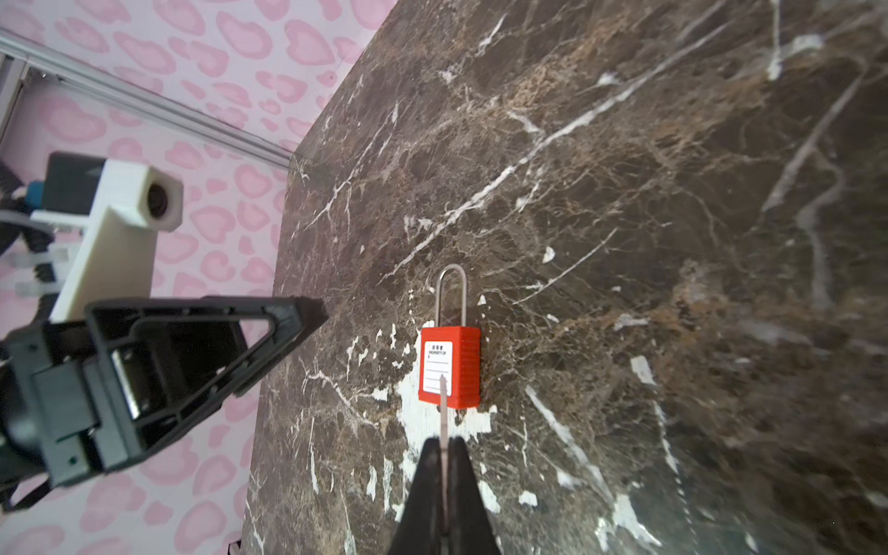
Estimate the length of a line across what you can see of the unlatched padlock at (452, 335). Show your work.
True size ≈ 4.1 cm
Endpoints: (420, 335), (480, 336)
Size in pixels = √((480 − 420)² + (336 − 335)²) = 60 px
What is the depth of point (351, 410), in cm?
31.1
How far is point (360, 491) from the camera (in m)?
0.28
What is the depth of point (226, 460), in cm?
58.2
